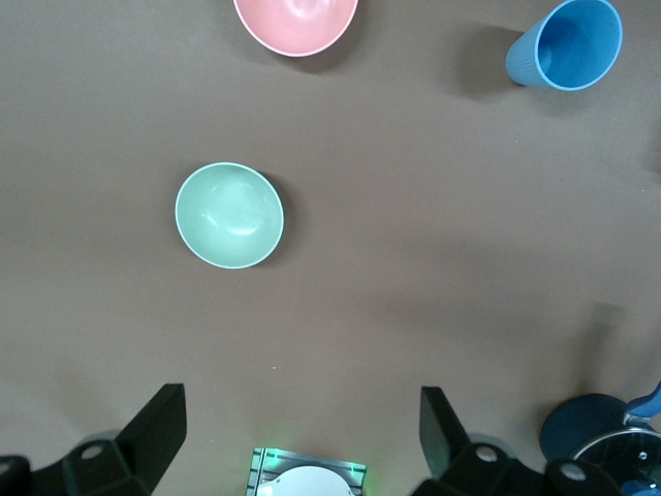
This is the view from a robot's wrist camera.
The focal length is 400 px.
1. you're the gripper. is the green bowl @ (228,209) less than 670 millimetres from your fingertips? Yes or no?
yes
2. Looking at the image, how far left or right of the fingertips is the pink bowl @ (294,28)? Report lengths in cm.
About 3.1 centimetres to the left, I think.
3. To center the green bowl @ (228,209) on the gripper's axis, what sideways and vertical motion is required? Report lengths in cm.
Go 12.6 centimetres to the left and 7.0 centimetres up.
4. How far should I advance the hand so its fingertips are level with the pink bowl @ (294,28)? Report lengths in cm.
Estimated 33.4 centimetres.
